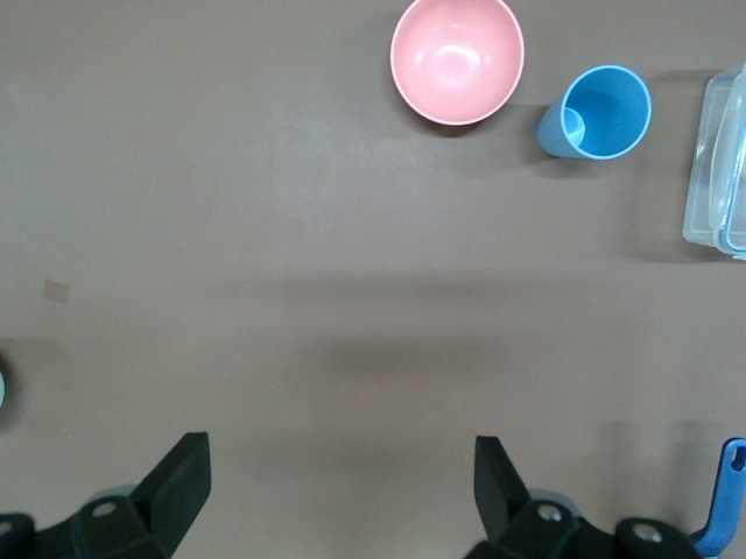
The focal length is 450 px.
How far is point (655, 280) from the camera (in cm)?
53.9
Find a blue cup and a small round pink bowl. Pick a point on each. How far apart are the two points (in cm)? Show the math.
Blue cup: at (599, 119), depth ≈ 47.7 cm
Small round pink bowl: at (457, 49), depth ≈ 48.6 cm
Offset across the image ≈ 17.0 cm
Depth offset = 48.6 − 47.7 = 0.9 cm
Straight-line distance = √(offset across the image² + depth offset²) = √(17.0² + 0.9²) = 17.0 cm
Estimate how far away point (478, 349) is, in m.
0.55
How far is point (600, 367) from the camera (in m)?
0.56
